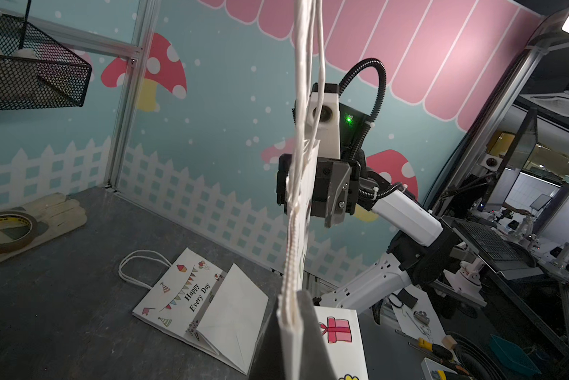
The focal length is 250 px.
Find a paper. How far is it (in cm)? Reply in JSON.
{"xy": [230, 323], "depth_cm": 56.3}
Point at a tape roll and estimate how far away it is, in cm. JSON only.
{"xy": [6, 217], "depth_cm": 55.5}
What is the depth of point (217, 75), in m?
0.755
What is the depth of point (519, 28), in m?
0.611
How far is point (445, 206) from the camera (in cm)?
71.4
